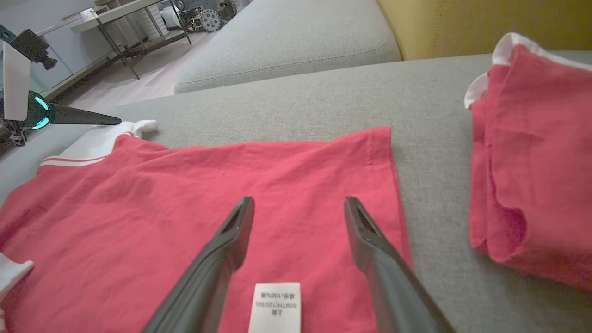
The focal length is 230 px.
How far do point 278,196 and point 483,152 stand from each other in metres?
0.134

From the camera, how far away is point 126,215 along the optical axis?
19.3cm

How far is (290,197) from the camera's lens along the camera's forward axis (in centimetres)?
16.8

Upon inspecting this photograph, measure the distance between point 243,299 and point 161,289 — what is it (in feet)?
0.198

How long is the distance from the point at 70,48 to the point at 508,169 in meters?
2.767

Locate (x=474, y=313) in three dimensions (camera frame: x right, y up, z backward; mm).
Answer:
(87, -64, -109)

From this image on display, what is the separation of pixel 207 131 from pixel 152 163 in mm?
78

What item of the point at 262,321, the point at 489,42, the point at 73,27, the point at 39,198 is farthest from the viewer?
the point at 73,27

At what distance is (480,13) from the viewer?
0.335m

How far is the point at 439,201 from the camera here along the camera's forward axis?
0.483 ft

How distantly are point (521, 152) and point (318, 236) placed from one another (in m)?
0.120

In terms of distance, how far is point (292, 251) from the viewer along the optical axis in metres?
0.143

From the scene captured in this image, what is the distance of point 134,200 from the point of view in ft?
0.647

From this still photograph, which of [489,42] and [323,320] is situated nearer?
[323,320]

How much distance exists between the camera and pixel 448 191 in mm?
151

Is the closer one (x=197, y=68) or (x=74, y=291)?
(x=74, y=291)

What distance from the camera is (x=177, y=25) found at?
9.096 ft

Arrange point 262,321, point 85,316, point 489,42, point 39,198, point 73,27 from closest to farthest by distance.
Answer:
point 262,321, point 85,316, point 39,198, point 489,42, point 73,27

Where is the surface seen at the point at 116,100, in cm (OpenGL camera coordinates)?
(-127.6, 59.8, -158.3)

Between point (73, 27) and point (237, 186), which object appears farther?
point (73, 27)

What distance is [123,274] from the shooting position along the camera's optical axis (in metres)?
0.160

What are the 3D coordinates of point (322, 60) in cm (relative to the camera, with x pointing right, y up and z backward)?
(5.4, 25.7, -47.1)

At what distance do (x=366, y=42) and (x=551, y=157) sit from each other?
1.490 ft
